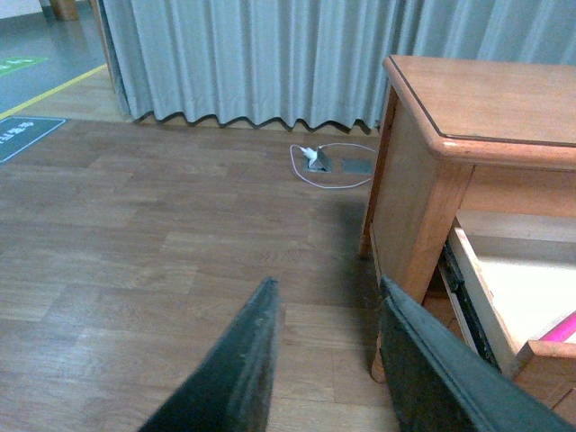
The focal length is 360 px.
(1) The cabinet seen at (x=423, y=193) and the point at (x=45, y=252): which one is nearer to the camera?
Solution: The cabinet seen at (x=423, y=193)
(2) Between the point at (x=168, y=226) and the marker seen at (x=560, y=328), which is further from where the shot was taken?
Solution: The point at (x=168, y=226)
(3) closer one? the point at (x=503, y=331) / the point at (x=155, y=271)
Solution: The point at (x=503, y=331)
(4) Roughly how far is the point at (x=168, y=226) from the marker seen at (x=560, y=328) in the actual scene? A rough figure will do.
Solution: Around 975 mm
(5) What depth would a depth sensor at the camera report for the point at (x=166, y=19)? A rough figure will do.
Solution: Around 1482 mm
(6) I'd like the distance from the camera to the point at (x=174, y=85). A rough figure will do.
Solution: Around 1660 mm
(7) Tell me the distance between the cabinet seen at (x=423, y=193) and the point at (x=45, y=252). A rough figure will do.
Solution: Around 1001 mm
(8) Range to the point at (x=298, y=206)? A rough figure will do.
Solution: Around 1216 mm
